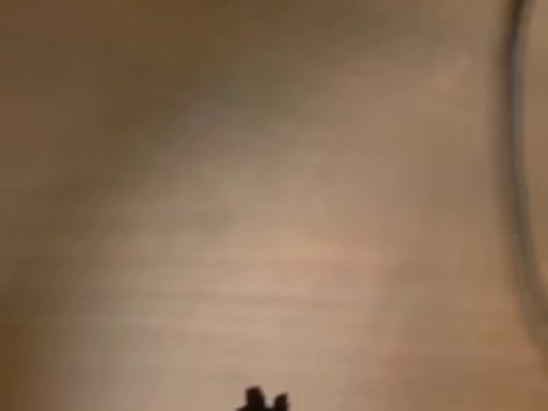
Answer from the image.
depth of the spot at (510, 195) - 32.1 cm
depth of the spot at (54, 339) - 36.6 cm
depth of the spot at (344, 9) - 29.6 cm
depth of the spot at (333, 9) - 29.6 cm
